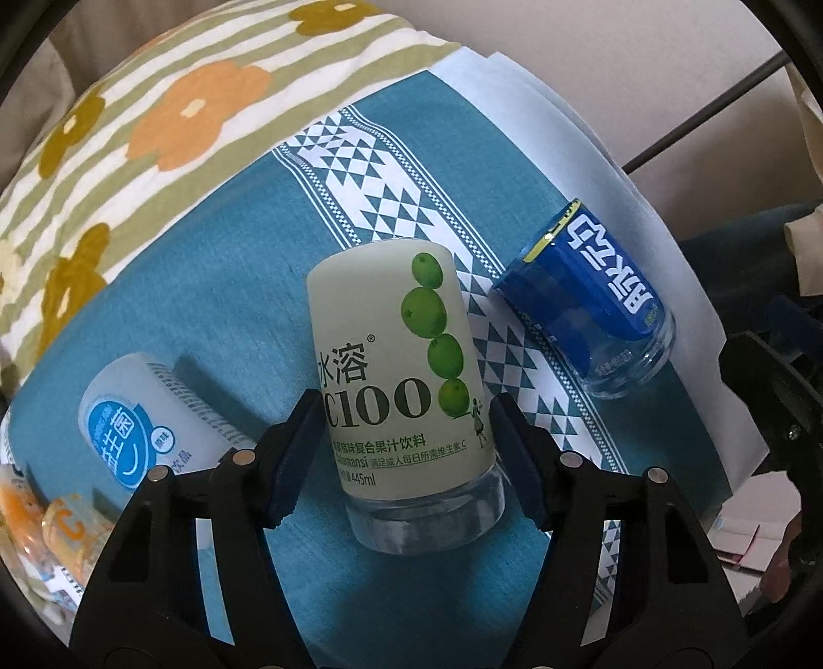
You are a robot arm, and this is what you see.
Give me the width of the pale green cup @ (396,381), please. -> ~5.5 cm
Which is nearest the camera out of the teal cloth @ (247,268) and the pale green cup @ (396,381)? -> The pale green cup
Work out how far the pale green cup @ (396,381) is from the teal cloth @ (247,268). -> ~11.4 cm
